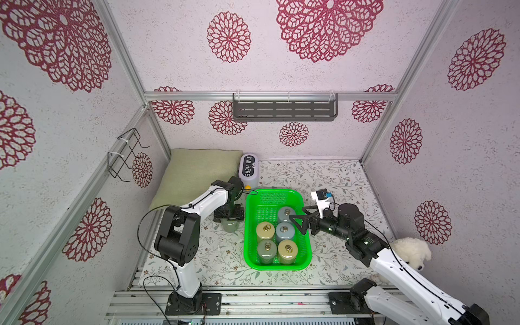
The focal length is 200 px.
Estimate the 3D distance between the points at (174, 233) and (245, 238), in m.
0.366
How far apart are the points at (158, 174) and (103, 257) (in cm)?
47.3
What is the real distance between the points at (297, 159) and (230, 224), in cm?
62.0
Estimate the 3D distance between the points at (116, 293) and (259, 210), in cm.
66.8
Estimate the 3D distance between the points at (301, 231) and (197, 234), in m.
0.334
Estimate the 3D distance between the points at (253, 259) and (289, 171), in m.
0.554
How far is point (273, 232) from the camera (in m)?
0.852
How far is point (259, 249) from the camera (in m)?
0.809
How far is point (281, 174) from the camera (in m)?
1.183
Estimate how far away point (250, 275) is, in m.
0.825
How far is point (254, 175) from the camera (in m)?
1.035
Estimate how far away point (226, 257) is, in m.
0.871
